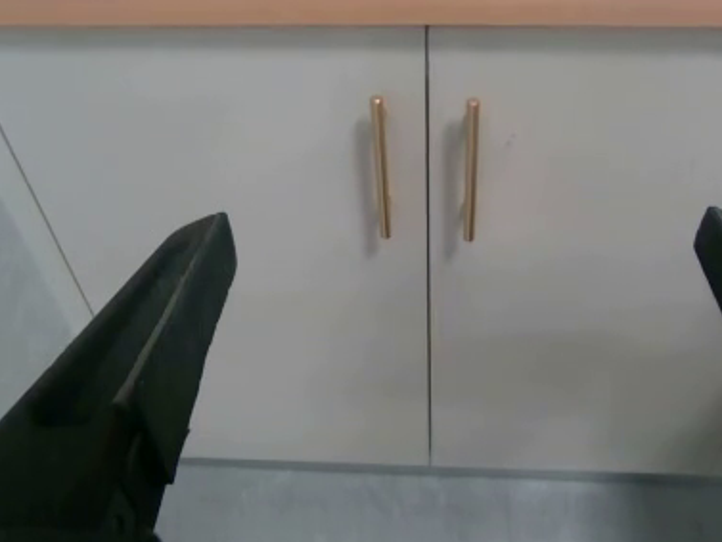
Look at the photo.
Roughly how far is the cupboard doors located at (416, 253) from the spot at (554, 399) in the actual scene, in centimetres?
30.2

is the cupboard doors located at (416, 253) closer than 200 centimetres to the camera
Yes

Which is at less depth: the spot at (479, 504) or the spot at (504, 318)?
spot at (504, 318)

Give me the depth of the spot at (190, 527). Answer in centimetres.
101.0

Give me the range from the camera to the spot at (554, 399). Answer in centimetres.
79.4

